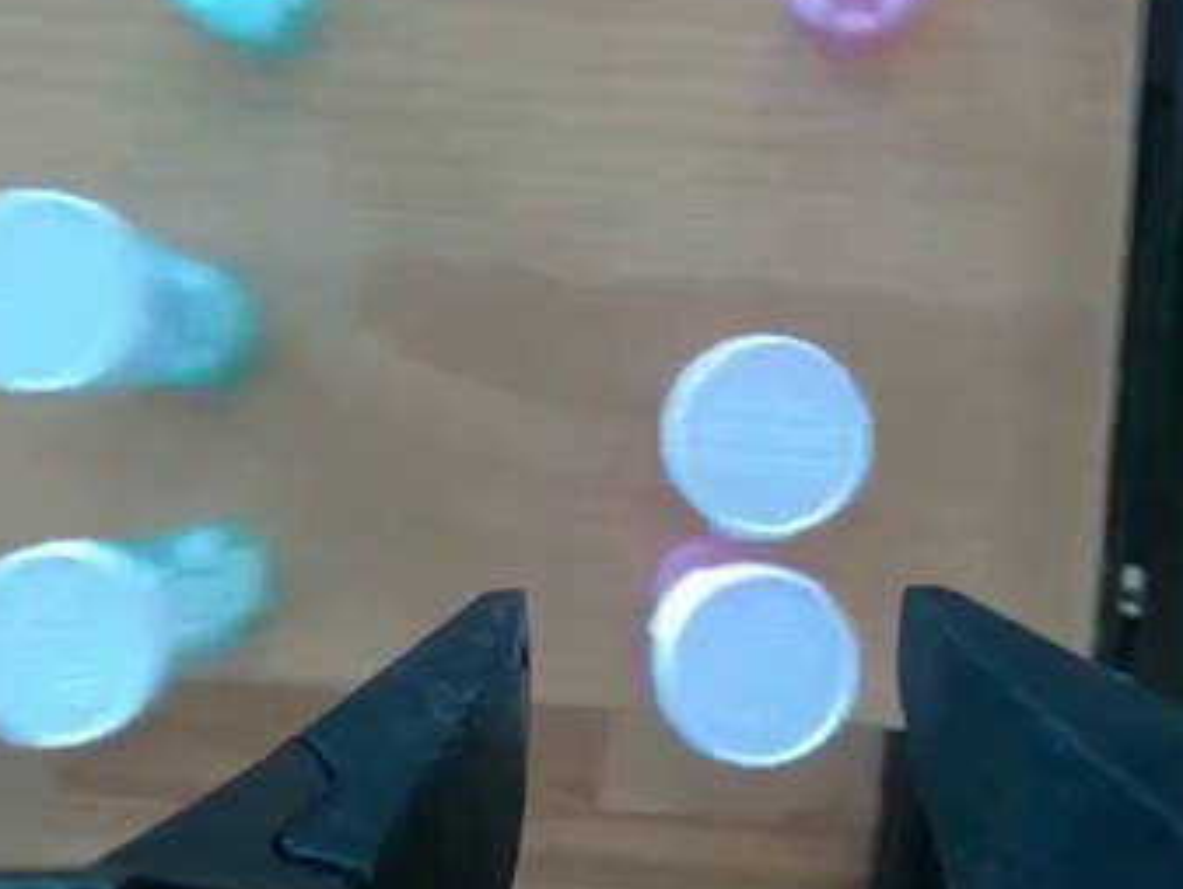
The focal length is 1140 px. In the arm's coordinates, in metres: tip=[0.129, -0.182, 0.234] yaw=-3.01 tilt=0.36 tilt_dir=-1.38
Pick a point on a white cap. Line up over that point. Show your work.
White cap: at (754, 642)
Spot straight below the gripper: (712, 581)
Offset right in the image ≈ 0.006 m
Offset up in the image ≈ -0.008 m
Image right, in the arm's axes = (cos(yaw), sin(yaw)) = (cos(-3.01), sin(-3.01)) = (-0.991, -0.131)
Image up, in the arm's axes = (-sin(yaw), cos(yaw)) = (0.131, -0.991)
Move = offset right * image right + offset up * image up = 0.006 * (-0.991, -0.131) + (-0.008) * (0.131, -0.991) = (-0.007, 0.007) m
Target = tip + move = (0.129, -0.182) + (-0.007, 0.007) = (0.122, -0.175) m
Distance to move = sqrt((-0.007)^2 + 0.007^2) = 0.010 m
Lined up before moving (within 0.02 m)? 0.010 < 0.02, so yes
